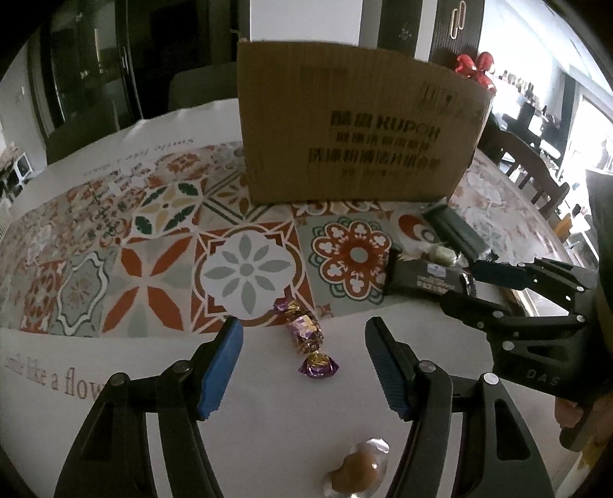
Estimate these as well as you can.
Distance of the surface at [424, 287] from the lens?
The camera is 16.0 cm from the surface at [424, 287].

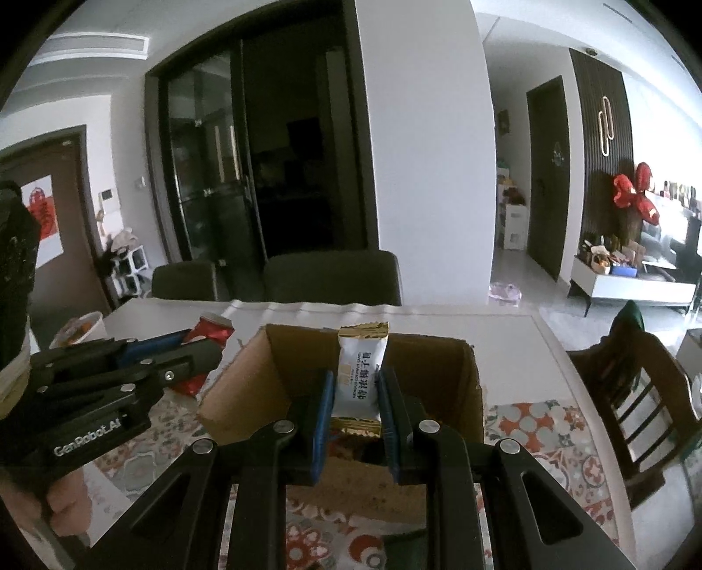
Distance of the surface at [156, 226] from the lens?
The camera is 153.9 cm from the surface at [156, 226].

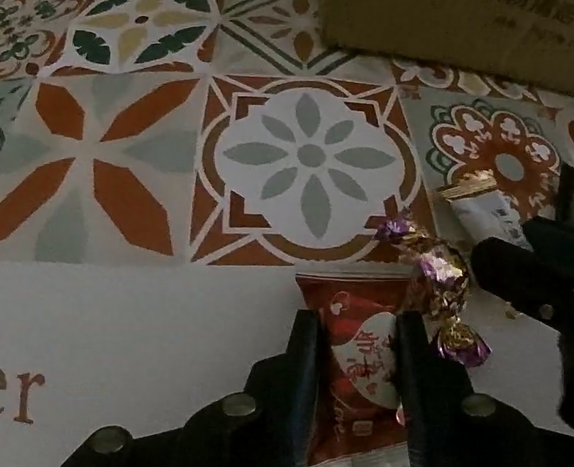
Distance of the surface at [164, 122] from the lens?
The camera is 17.2 cm from the surface at [164, 122].

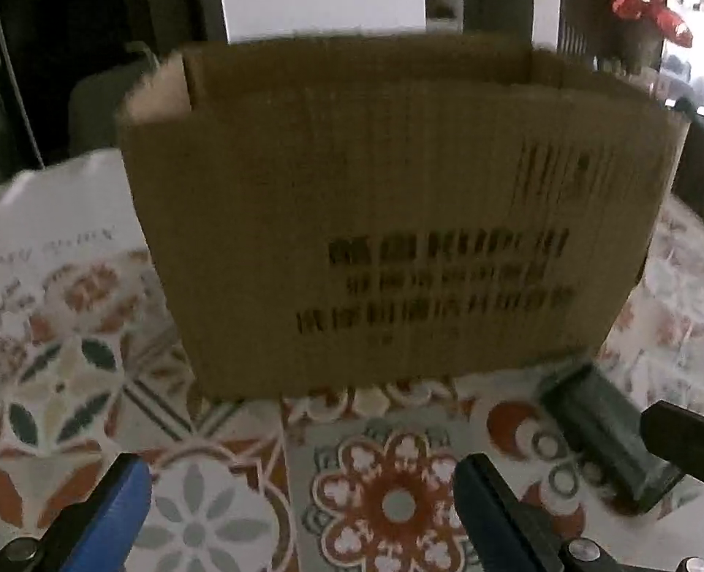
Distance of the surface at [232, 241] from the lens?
The camera is 15.6 cm from the surface at [232, 241].

